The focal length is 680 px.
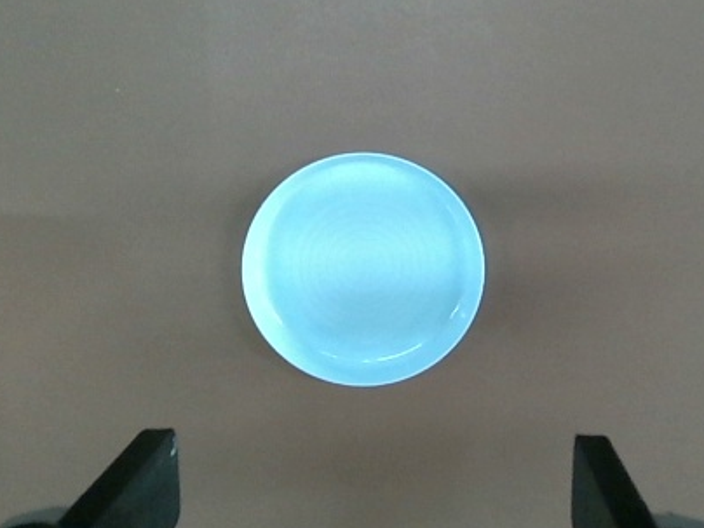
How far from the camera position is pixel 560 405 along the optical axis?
0.56 m

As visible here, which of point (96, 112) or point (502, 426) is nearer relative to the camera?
point (96, 112)

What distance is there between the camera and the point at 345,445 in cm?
57.8

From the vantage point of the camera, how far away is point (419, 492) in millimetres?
587

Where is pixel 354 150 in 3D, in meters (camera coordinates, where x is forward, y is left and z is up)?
(0.517, -0.003, 0.087)

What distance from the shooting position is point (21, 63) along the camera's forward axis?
20.13 inches

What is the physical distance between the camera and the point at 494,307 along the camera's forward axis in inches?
21.38

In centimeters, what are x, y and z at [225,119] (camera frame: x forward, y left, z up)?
(51.5, 9.4, 11.0)

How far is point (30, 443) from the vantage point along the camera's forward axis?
1.932ft

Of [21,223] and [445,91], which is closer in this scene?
[445,91]

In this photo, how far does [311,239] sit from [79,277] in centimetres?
18.3

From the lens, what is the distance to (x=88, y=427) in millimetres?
583

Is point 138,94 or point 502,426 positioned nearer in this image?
point 138,94

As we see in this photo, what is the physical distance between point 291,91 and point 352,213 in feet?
0.34

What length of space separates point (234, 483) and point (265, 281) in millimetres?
180

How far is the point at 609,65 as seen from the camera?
0.49 metres

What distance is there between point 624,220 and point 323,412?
0.29m

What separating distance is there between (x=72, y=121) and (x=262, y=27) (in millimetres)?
159

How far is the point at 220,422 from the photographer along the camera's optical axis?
0.58 meters

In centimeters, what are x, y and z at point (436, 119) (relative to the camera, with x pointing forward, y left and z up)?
(50.7, -6.5, 11.1)

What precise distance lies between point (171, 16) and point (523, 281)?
337 mm
